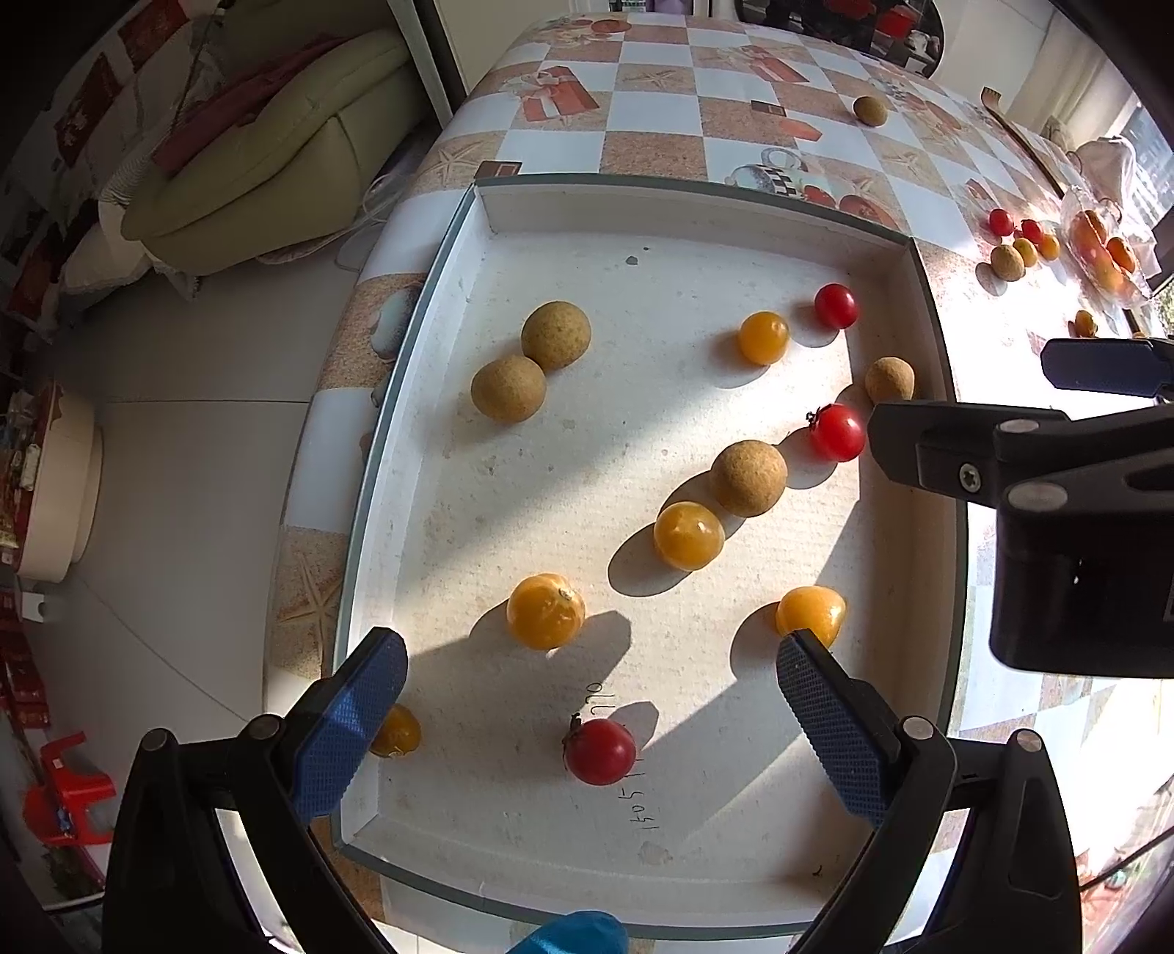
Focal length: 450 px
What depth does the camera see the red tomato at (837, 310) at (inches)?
6.2 in
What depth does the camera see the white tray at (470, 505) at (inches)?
6.6 in
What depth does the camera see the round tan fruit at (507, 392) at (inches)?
5.9 in
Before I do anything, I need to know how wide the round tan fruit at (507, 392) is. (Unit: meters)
0.027 m
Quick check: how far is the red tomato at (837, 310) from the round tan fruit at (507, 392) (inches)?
5.5 in
